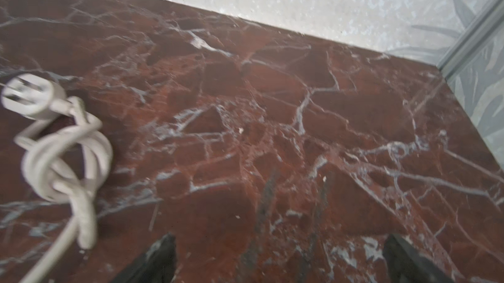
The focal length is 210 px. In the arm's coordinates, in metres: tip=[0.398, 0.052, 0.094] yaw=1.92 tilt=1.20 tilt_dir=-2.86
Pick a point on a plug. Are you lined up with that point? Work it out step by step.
Plug: at (32, 95)
Where the gripper would land if it went straight down: (256, 275)
Error right in the picture ≈ -0.205 m
Error up in the picture ≈ 0.117 m
Picture right, in the arm's axes = (cos(yaw), sin(yaw)) = (cos(1.92), sin(1.92)) = (-0.342, 0.940)
Picture up, in the arm's axes = (-sin(yaw), cos(yaw)) = (-0.940, -0.342)
Move = error right * picture right + error up * picture up = -0.205 * (-0.342, 0.940) + 0.117 * (-0.940, -0.342) = (-0.040, -0.233) m
New position = tip + move = (0.398, 0.052) + (-0.040, -0.233) = (0.358, -0.181) m
Distance to move = sqrt((-0.040)^2 + (-0.233)^2) = 0.236 m
Lined up (within 0.02 m)? 0.236 >= 0.02, so no
